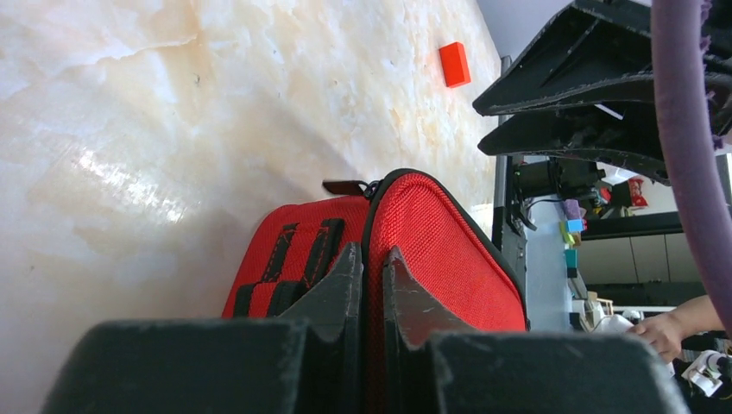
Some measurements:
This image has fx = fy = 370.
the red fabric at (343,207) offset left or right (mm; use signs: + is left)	13
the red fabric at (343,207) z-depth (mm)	172
